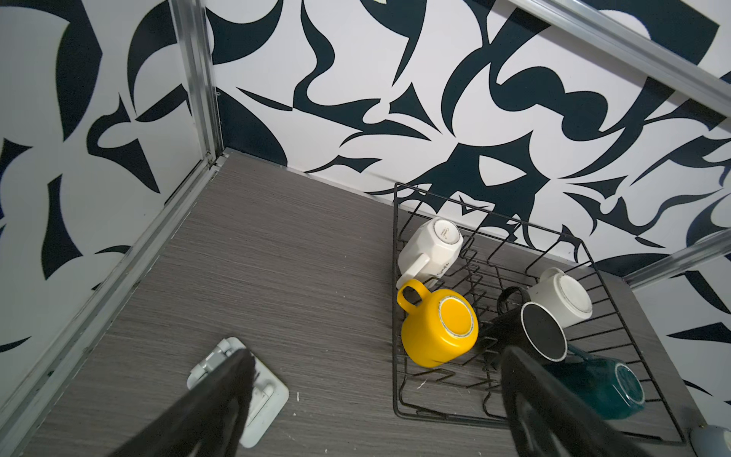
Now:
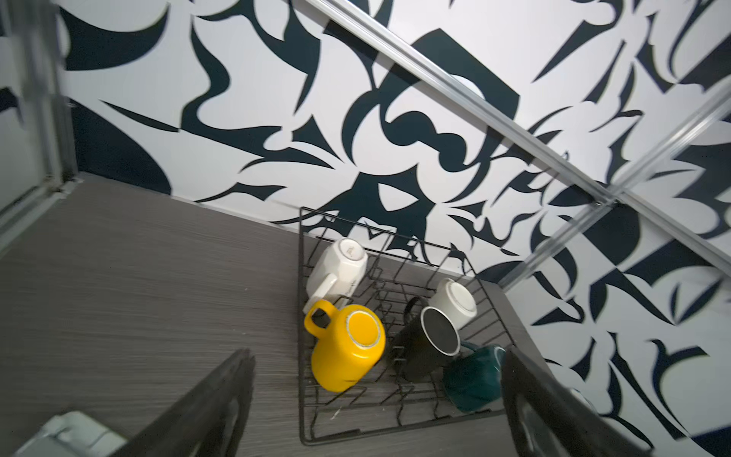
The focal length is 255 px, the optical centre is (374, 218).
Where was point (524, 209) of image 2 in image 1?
[687, 189]
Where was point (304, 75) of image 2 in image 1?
[406, 40]
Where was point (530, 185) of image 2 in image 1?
[707, 157]
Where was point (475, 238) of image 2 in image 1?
[599, 222]
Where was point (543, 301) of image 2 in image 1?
[695, 310]
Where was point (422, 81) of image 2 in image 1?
[553, 26]
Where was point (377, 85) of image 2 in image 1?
[490, 39]
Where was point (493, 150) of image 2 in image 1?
[651, 110]
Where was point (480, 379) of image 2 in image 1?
[591, 394]
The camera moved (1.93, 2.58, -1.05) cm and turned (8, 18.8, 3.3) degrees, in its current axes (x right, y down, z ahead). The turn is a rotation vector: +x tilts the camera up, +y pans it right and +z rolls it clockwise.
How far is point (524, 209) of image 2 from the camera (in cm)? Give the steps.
In image 1: (687, 189)
Lens distortion: small
With the camera's turn undone = (687, 189) rotated by (-8, -18.8, -3.3) degrees = (531, 217)
Parallax in y = 217 - 209 = 8 px, too small to triangulate
Estimated depth ≈ 75.8 cm
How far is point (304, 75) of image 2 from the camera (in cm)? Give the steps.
In image 1: (406, 40)
Lens distortion: small, but non-square pixels can throw off triangulation
Estimated depth ≈ 43.7 cm
